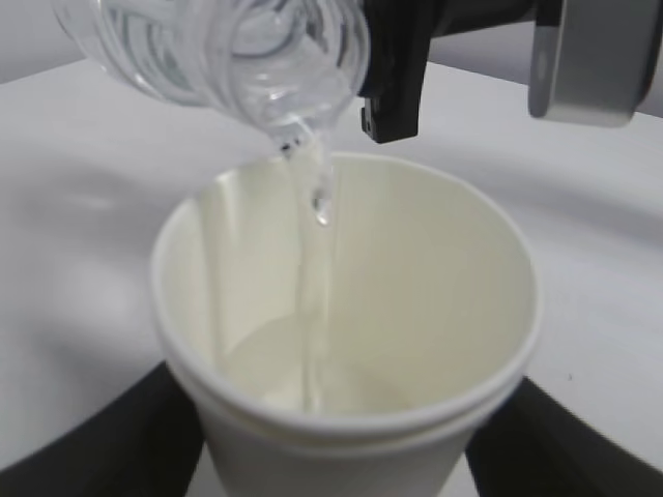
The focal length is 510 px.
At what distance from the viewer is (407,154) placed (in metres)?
0.39

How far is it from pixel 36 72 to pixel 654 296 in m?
0.49

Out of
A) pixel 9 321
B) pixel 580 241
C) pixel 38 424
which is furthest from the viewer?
pixel 580 241

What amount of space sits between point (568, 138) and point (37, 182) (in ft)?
1.37

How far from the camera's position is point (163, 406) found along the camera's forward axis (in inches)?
3.55

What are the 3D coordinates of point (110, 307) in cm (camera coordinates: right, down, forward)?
(-9.4, 3.2, 21.9)

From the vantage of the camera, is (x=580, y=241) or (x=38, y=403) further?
(x=580, y=241)

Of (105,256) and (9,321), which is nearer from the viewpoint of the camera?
(9,321)

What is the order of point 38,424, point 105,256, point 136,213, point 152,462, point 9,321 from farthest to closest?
point 136,213
point 105,256
point 9,321
point 38,424
point 152,462

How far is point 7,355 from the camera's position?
19.1 cm

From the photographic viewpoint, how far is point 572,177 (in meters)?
0.39

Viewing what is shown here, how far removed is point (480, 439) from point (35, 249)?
0.22 meters

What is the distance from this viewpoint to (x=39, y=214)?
0.877ft

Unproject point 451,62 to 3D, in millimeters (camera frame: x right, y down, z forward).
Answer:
(151, -214, 648)

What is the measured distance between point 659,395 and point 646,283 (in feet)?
0.28

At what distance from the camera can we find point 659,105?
0.56 metres

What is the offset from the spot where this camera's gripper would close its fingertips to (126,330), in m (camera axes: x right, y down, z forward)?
(-0.085, 0.009, 0.088)

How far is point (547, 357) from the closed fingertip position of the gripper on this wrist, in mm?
140

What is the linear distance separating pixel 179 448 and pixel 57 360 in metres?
0.12

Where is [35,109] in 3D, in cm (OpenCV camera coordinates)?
(-21.4, -8.9, 37.2)

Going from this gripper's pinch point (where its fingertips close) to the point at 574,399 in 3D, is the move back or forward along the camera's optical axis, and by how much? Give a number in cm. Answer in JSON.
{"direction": "forward", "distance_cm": 8.5}

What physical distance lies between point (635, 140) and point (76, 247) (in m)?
0.47

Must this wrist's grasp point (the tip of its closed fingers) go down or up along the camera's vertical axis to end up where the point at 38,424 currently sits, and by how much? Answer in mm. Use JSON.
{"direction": "down", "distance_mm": 32}

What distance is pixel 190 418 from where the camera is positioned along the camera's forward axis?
0.10 meters

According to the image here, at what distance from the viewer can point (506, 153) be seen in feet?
1.35

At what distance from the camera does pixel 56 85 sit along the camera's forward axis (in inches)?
16.31
